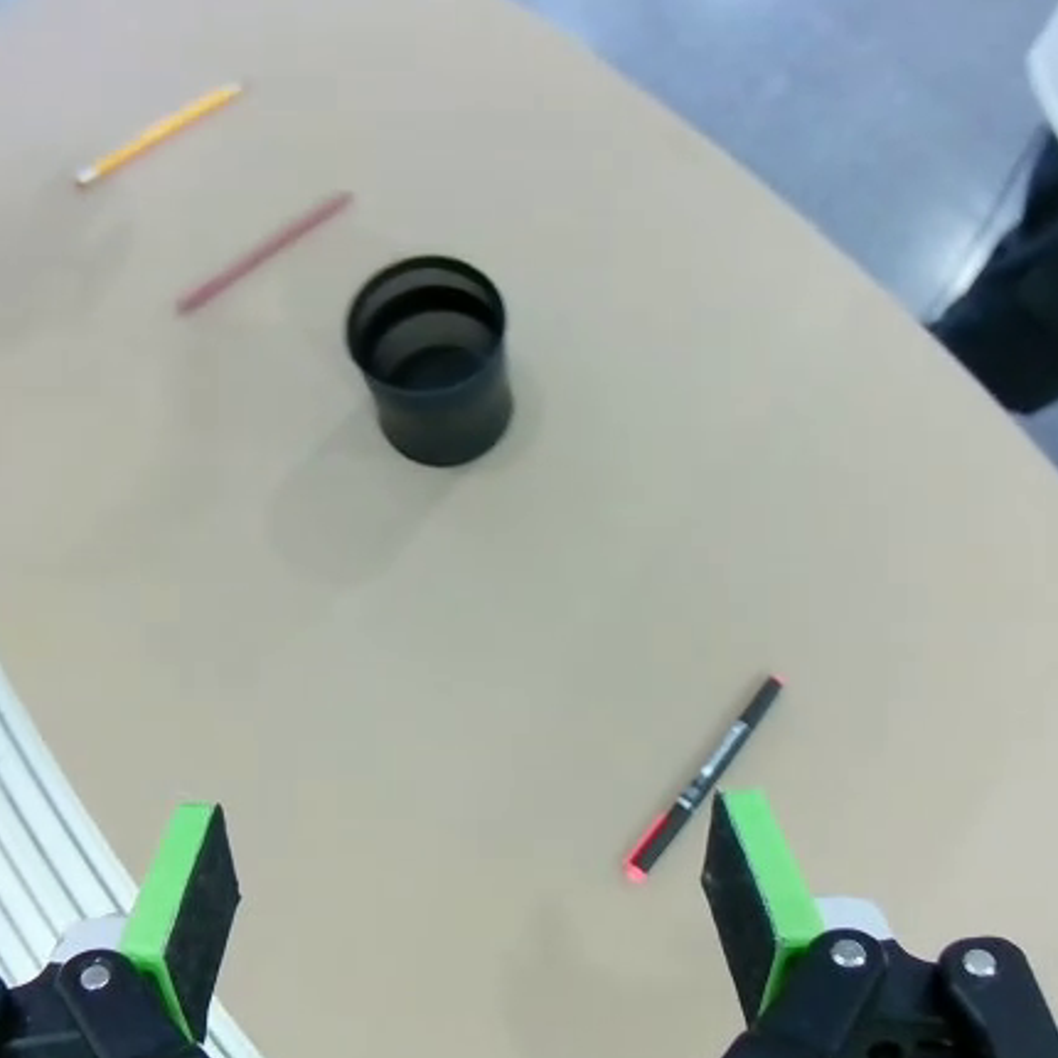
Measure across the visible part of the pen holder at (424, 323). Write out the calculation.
Actual size: about 11.7 cm
Edge pixels: (400, 264), (479, 455)
Size in pixels = sqrt((479 - 400)^2 + (455 - 264)^2) = 207 px
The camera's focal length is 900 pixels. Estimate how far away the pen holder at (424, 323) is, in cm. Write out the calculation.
Depth = focal length * actual size / size in pixels = 900 * 11.7 / 207 = 50.9 cm
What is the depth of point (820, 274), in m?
0.54
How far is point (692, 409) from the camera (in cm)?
52.1
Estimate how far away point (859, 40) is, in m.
1.76
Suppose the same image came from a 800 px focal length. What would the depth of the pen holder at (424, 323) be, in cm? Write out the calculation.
Depth = focal length * actual size / size in pixels = 800 * 11.7 / 207 = 45.2 cm
